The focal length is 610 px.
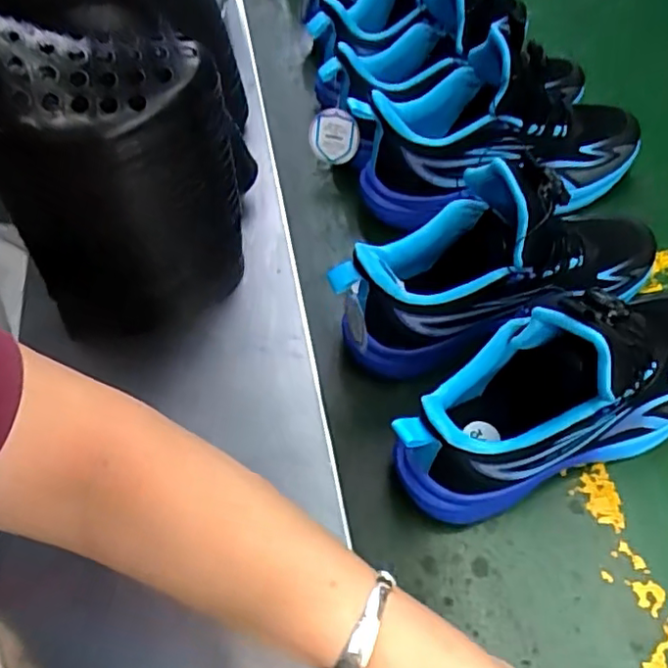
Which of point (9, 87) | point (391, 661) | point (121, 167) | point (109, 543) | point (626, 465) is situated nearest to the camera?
point (391, 661)

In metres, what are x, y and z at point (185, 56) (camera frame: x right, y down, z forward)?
(-0.092, -0.173, 0.379)

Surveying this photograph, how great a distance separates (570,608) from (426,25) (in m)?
0.48

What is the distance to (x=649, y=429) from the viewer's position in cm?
42.0

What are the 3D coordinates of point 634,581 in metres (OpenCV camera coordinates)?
(0.192, 0.158, 0.398)

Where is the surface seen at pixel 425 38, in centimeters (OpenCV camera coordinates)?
(8.3, -26.9, 55.9)

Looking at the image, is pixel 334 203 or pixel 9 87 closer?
pixel 9 87

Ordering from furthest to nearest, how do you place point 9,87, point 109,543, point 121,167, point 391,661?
point 121,167 > point 9,87 > point 109,543 > point 391,661

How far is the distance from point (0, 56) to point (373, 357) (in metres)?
0.30

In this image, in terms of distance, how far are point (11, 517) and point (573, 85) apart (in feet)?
1.93

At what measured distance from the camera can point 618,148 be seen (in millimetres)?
538

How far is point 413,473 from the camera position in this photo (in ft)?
1.29

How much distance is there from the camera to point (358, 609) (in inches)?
9.67

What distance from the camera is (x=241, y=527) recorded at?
0.25m

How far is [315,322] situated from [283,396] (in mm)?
74

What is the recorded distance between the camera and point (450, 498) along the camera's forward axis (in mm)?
393

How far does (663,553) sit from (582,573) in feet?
0.19

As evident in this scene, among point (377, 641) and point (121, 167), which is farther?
point (121, 167)

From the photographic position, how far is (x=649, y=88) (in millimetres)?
790

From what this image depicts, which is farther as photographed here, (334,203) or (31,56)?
(334,203)

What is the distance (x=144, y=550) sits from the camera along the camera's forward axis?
26.0 cm

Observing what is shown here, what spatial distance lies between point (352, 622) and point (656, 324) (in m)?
0.30

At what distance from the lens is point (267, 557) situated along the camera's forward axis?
249mm
